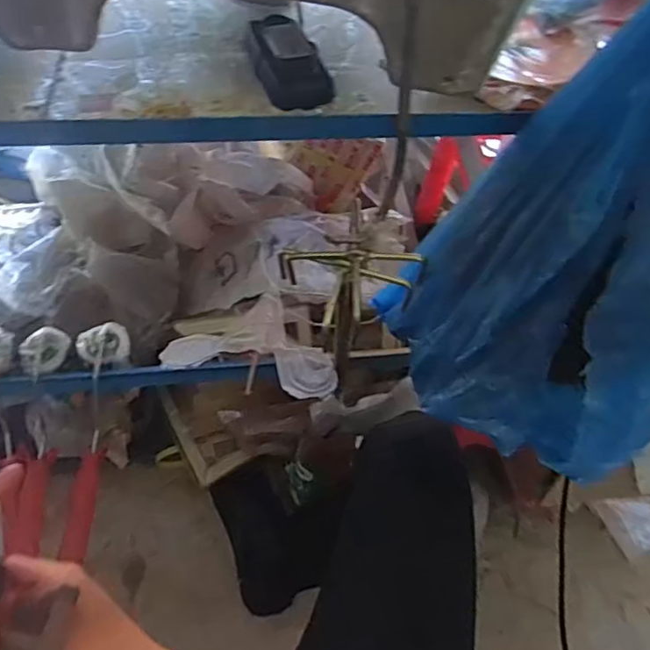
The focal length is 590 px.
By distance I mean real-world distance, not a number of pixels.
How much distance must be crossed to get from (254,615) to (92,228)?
2.270 feet

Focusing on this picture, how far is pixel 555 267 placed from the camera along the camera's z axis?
1.341 ft

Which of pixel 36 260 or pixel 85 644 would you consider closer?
pixel 85 644

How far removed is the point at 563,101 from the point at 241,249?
0.65 meters

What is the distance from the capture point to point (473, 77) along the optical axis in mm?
380

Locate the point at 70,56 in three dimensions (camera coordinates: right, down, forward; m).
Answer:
(-0.208, -0.219, 0.443)

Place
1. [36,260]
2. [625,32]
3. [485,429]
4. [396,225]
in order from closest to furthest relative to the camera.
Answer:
1. [625,32]
2. [485,429]
3. [36,260]
4. [396,225]

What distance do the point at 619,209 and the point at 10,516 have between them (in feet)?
2.31

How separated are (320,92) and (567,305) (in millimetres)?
240

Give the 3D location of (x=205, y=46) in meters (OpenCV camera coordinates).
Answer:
(-0.102, -0.239, 0.467)

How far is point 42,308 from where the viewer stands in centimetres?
85.5

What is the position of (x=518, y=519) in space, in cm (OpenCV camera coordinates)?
(34.9, 33.6, 117.6)

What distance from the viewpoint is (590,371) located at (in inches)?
16.31

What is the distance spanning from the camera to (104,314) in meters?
0.93

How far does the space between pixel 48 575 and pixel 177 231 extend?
54.8 cm

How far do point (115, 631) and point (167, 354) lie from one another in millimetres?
376

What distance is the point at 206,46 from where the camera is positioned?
0.47 meters

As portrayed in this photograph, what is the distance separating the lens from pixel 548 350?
45.6 centimetres

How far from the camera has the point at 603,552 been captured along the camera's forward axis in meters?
1.18

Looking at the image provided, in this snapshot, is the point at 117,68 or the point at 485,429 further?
the point at 485,429

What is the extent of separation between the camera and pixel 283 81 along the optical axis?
0.42 meters

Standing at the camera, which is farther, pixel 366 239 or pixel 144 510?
pixel 144 510

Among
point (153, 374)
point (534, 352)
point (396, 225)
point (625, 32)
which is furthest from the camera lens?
point (396, 225)
